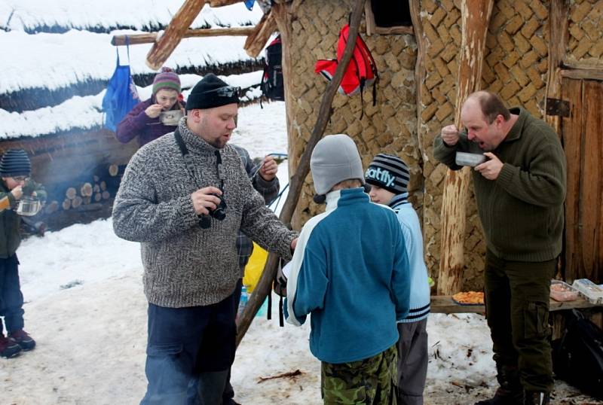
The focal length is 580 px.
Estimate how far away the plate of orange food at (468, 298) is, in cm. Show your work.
Edge pixels: (452, 298), (484, 298)
Real size ≈ 25.2 cm
Size in the image = 484 − 452 = 32 px
Distance from the camera = focal length × real size / size in the image = 580 × 25.2 / 32 = 456.8 cm
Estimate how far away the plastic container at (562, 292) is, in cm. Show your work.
Edge pixels: (549, 293), (579, 294)
Real size ≈ 21.3 cm
Size in the image = √((579 − 549)² + (294 − 293)²) = 30 px
Distance from the camera = focal length × real size / size in the image = 580 × 21.3 / 30 = 411.8 cm
